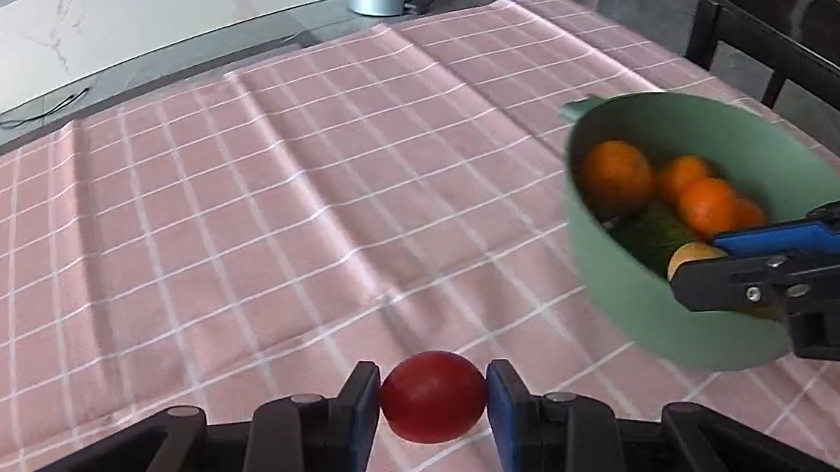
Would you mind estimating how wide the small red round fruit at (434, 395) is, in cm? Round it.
3 cm

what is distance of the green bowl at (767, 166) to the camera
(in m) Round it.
0.35 m

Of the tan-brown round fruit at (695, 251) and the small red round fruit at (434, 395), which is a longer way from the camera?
the tan-brown round fruit

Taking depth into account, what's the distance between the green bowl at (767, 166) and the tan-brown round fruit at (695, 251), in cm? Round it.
21 cm

